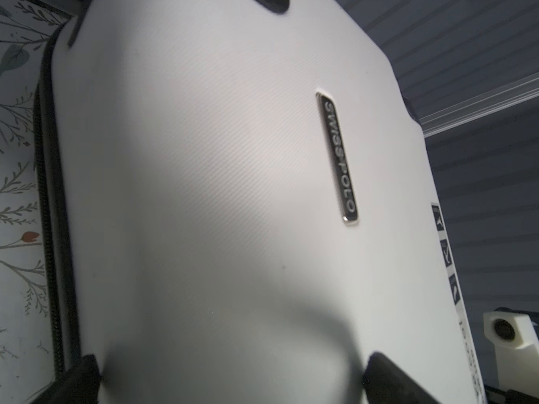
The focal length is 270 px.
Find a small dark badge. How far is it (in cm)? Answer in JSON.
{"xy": [325, 103], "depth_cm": 13.0}
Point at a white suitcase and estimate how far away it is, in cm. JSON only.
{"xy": [250, 244], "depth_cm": 8.5}
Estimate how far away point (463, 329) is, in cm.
21.2
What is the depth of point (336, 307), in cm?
9.8
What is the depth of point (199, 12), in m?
0.092
